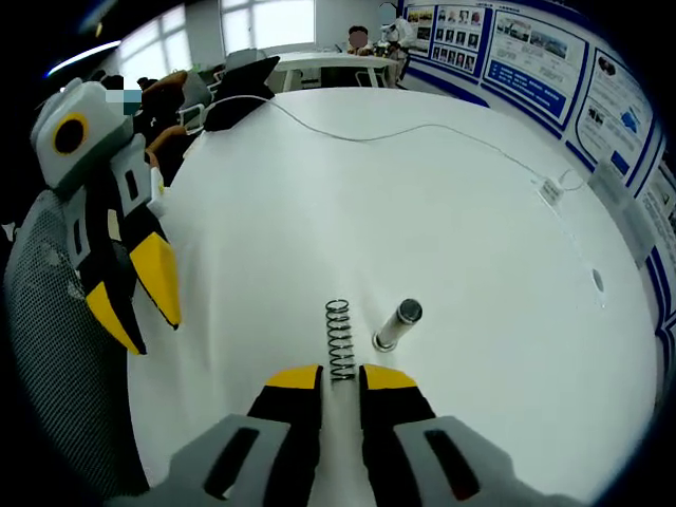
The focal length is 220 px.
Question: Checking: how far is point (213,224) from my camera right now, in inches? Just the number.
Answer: 7.5

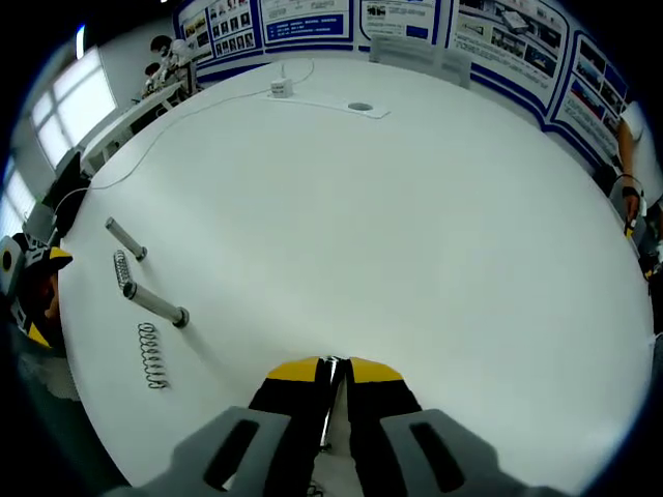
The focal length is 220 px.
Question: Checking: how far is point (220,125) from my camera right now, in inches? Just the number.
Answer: 11.5

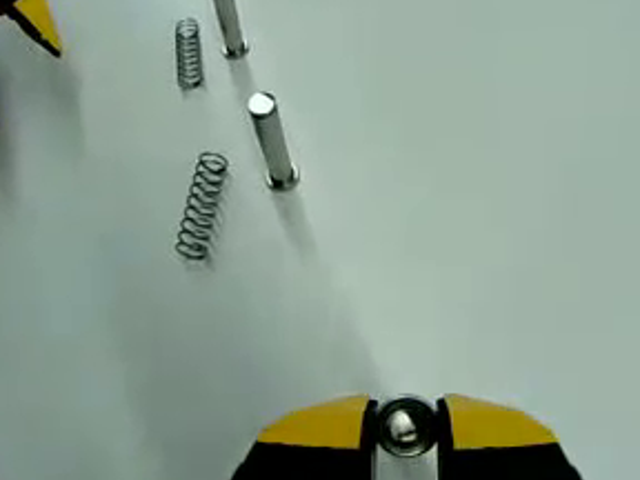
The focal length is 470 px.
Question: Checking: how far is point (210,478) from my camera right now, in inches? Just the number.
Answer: 7.1

